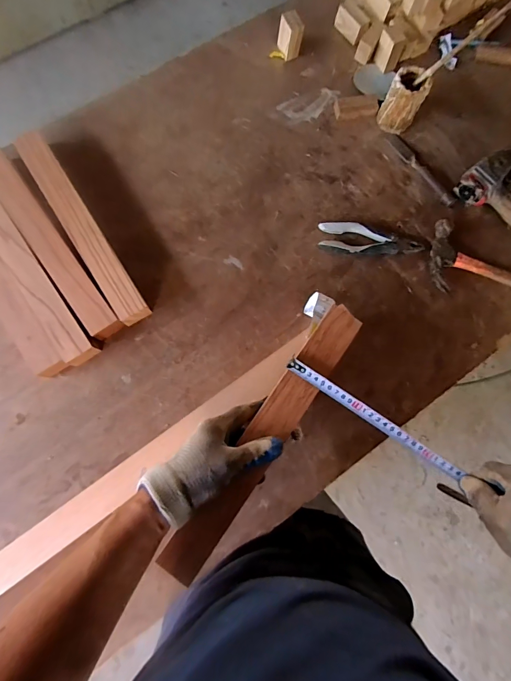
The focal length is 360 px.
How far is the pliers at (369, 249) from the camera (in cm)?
67.7
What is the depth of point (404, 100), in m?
0.666
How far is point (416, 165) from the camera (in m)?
0.709
